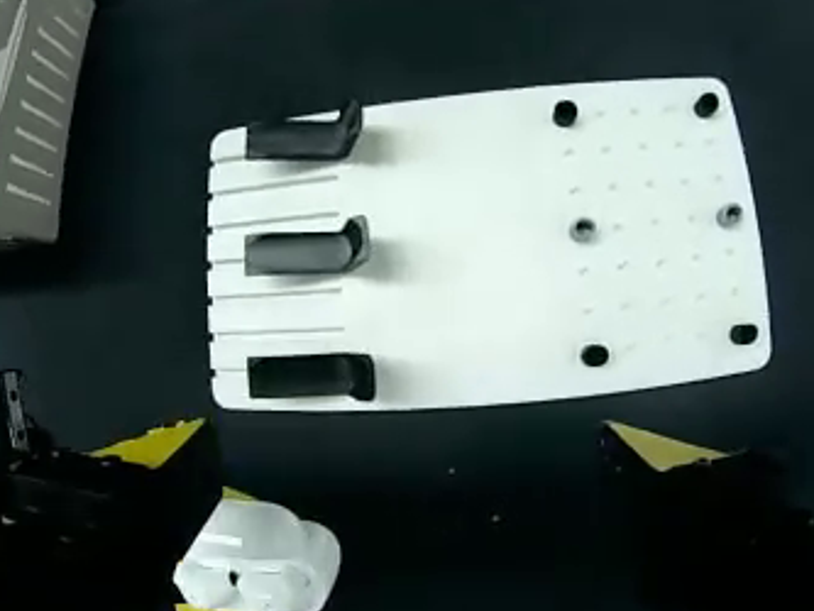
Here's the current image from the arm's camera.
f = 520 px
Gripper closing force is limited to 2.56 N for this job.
Width of the plate at pixel x=473, y=167 greater than 400mm?
Answer:
nope
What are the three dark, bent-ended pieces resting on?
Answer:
They are on the slotted end of the white board.
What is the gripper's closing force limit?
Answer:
The closing force limit is 2.56 N.
The object at pixel x=257, y=560 to the plate at pixel x=473, y=167, how far?
Answer:
about 202mm
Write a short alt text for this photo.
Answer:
White slotted board on a dark surface
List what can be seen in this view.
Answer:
There is a white board with dark pieces and small round pegs on it, part of a grey slotted object, a shiny white rounded object, and black and yellow gripper parts.
